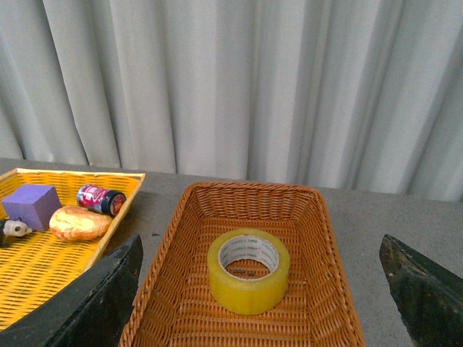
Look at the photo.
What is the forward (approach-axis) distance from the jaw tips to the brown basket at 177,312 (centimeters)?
15.3

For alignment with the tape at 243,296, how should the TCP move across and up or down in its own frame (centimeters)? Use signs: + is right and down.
[0.5, 23.1]

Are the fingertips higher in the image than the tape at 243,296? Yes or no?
Yes.

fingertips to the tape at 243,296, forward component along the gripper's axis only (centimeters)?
15.3

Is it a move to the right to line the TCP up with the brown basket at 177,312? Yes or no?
No.

